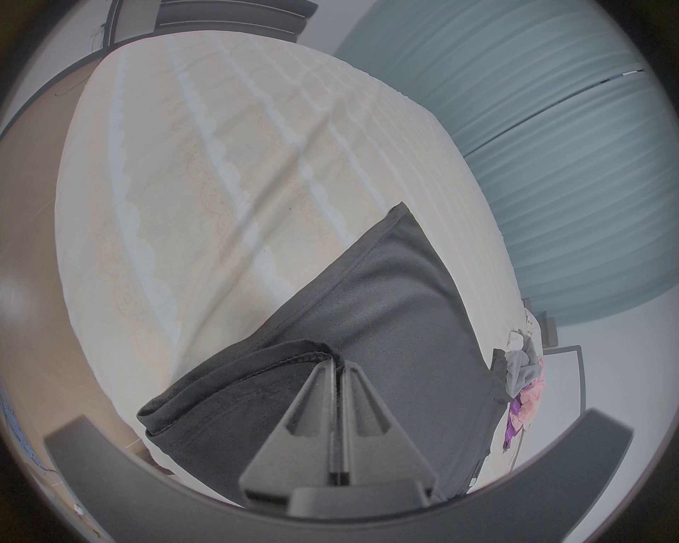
farther of the spot at pixel (487, 380) and the spot at pixel (306, 269) - the spot at pixel (487, 380)
distance camera to the spot at pixel (260, 190) - 0.128 metres
z offset the spot at pixel (470, 229) from the spot at pixel (436, 405) - 0.241 metres
measured depth of the spot at pixel (343, 191) - 0.180 metres
the spot at pixel (413, 194) observed depth - 0.269 metres
